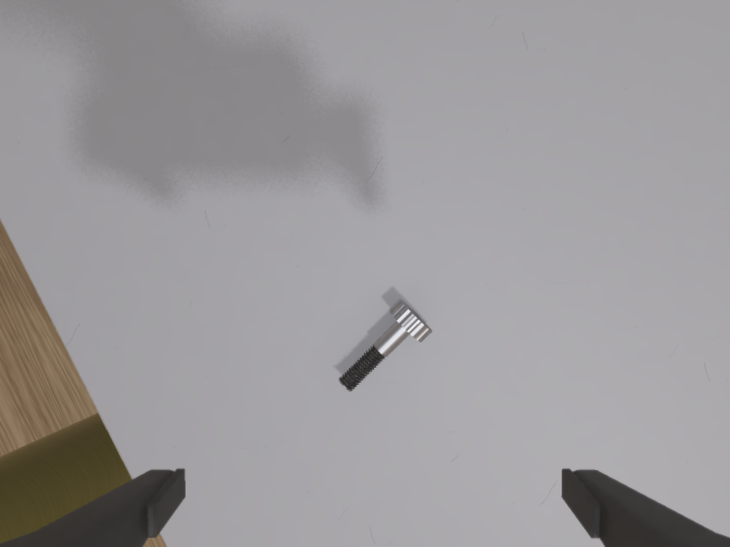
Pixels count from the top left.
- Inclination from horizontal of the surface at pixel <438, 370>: 0°
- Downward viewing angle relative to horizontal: 84°
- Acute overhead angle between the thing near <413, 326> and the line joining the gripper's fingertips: 45°
